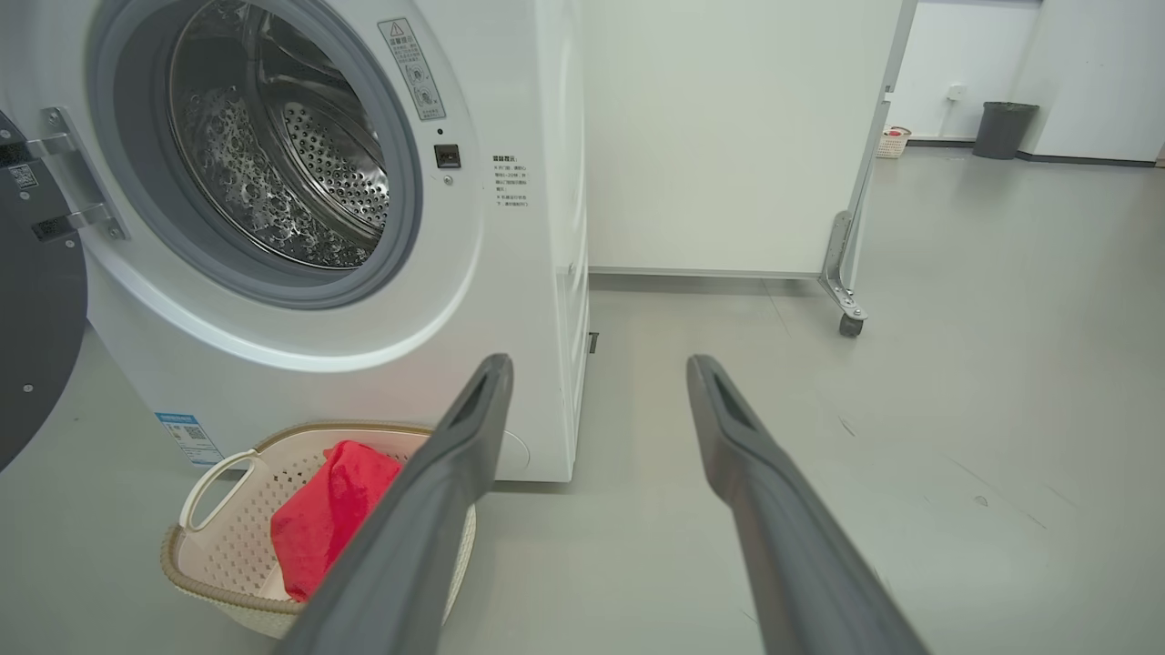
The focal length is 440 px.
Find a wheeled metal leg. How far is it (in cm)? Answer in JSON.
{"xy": [843, 221], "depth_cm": 103.5}
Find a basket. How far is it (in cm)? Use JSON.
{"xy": [220, 565], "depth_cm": 48.3}
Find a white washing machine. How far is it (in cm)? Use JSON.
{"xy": [313, 162], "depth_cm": 80.1}
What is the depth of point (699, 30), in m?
0.867
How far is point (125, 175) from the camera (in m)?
0.451
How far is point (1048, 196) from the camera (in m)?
1.940
